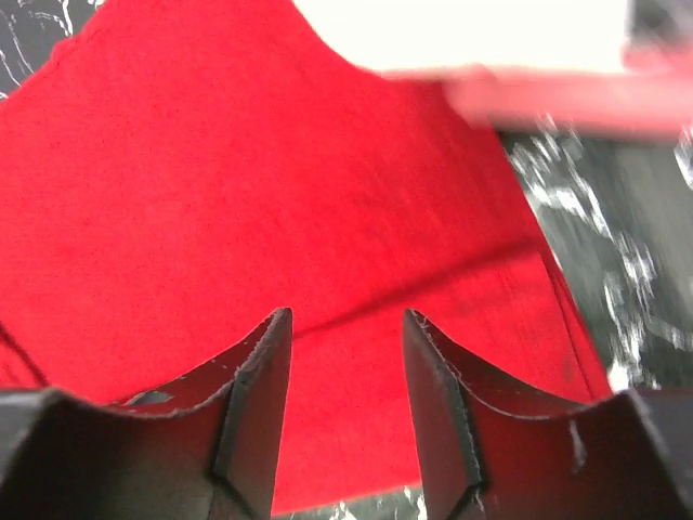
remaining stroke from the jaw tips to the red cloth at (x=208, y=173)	0.14 m
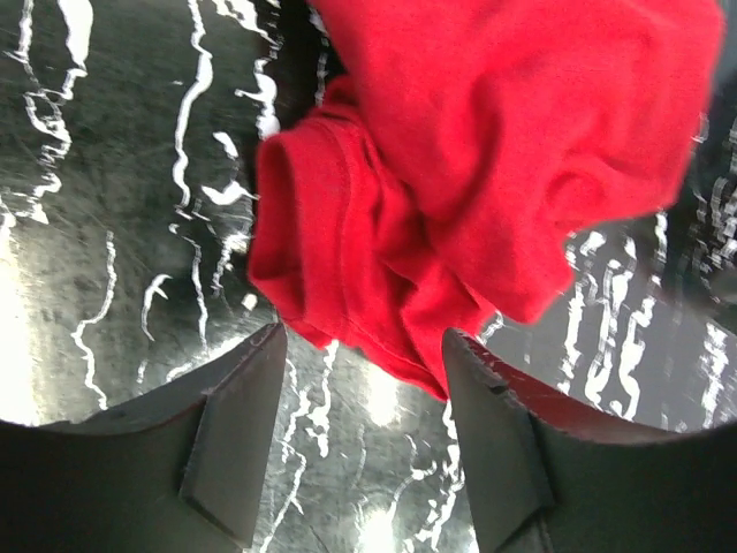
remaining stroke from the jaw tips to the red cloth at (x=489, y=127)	0.06 m
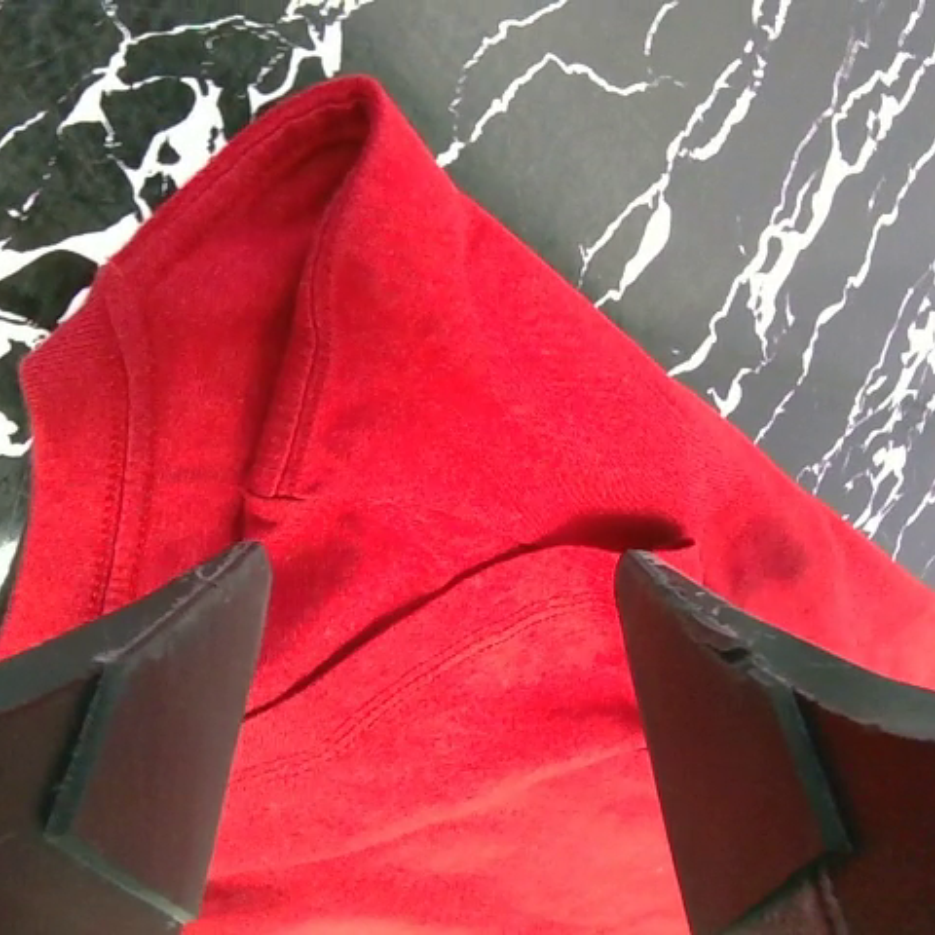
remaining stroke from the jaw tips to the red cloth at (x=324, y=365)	0.05 m
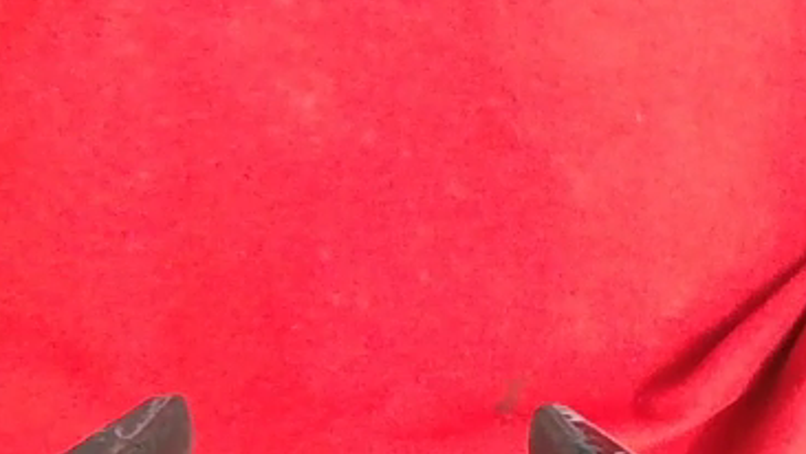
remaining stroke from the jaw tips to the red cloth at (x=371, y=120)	0.14 m
